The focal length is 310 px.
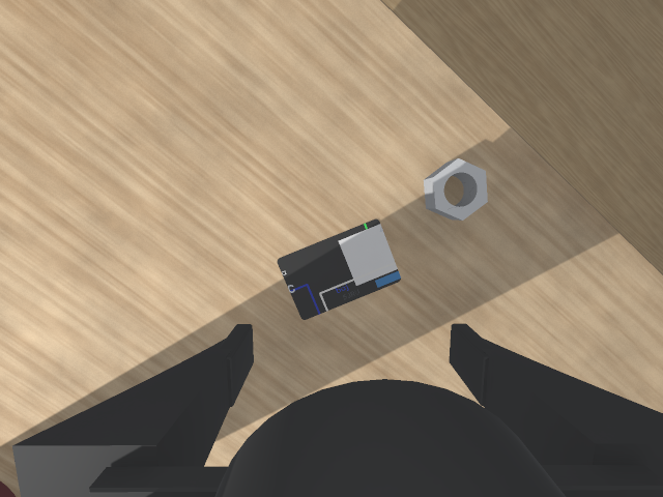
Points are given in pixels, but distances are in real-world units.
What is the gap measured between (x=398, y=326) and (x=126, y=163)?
242mm

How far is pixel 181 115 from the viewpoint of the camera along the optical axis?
0.228m

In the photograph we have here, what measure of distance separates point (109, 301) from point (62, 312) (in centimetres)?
3.6

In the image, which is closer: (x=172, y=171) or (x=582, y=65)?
(x=172, y=171)

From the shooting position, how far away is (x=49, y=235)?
0.765 ft

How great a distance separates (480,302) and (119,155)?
30.0cm

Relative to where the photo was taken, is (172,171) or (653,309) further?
(653,309)

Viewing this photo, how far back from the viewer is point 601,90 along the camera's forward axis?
0.905 meters

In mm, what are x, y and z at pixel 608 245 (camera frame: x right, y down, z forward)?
(228, -2, 257)

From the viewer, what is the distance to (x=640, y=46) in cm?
89.5

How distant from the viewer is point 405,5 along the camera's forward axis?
2.785 ft

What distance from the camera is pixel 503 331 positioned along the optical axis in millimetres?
262

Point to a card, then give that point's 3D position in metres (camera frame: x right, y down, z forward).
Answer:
[339,269], at (0.006, 0.017, 0.247)

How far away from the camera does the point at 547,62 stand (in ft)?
2.911

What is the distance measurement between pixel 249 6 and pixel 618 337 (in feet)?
1.293

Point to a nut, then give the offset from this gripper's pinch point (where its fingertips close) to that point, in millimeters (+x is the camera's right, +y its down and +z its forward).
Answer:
[470,186], offset (95, -90, 88)

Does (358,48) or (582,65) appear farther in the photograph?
(582,65)

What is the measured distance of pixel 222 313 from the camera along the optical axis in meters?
0.247

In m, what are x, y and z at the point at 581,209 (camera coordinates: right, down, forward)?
(0.201, -0.031, 0.252)
